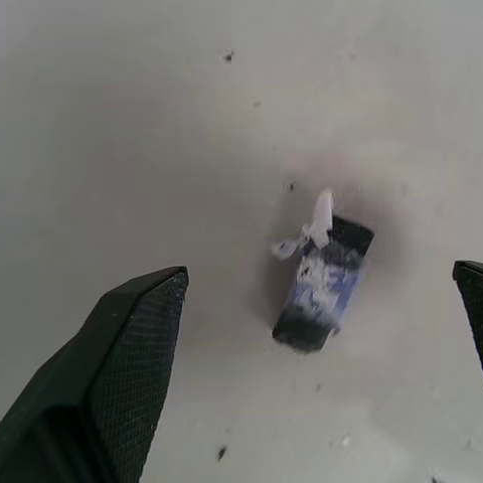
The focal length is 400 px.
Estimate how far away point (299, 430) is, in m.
0.124
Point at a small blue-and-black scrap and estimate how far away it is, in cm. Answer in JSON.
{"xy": [320, 272], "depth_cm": 11.0}
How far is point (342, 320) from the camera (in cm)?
12.7
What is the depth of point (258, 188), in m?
0.131
